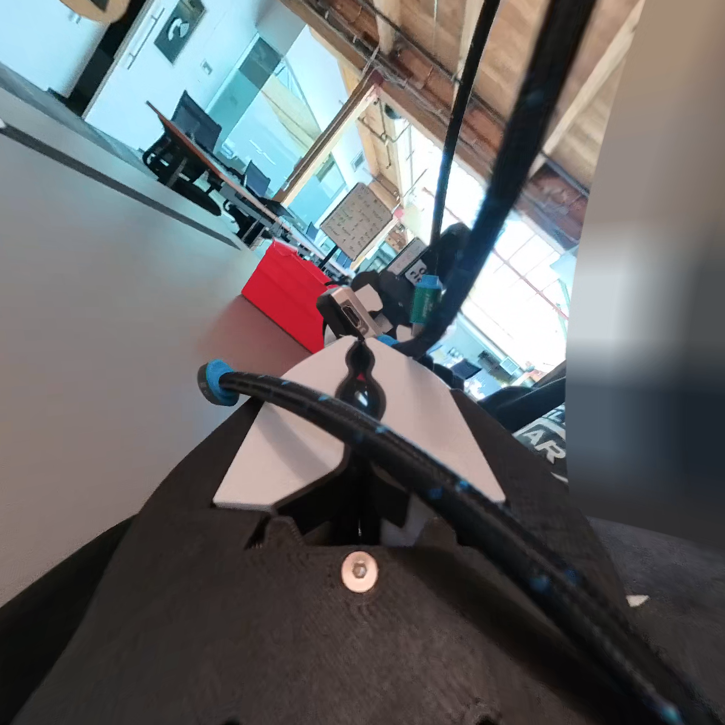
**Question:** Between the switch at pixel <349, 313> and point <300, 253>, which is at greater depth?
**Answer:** point <300, 253>

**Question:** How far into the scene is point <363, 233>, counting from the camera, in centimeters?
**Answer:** 161.1cm

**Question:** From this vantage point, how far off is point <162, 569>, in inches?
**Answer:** 2.1in

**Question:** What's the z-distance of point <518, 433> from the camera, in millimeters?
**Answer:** 331mm

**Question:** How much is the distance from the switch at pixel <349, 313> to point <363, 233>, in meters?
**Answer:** 1.572m

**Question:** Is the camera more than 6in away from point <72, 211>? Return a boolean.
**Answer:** true

